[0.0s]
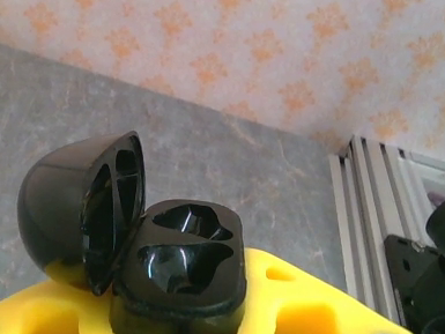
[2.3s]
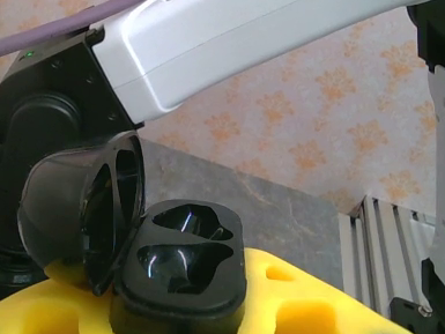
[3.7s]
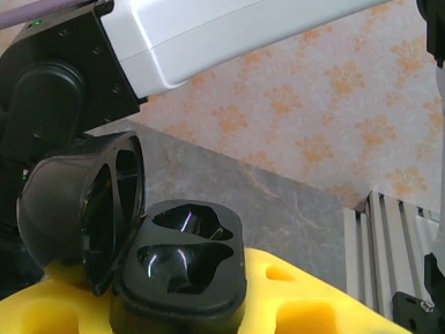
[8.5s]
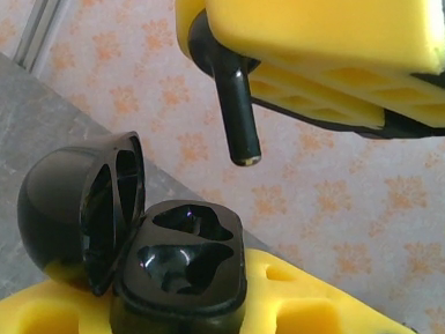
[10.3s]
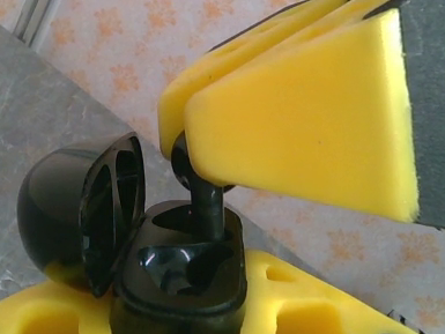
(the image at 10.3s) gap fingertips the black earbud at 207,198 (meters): 0.02
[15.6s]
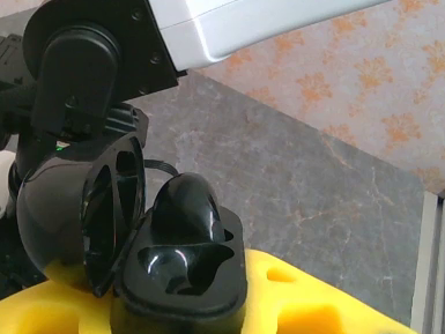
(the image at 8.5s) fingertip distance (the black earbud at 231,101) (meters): 0.04
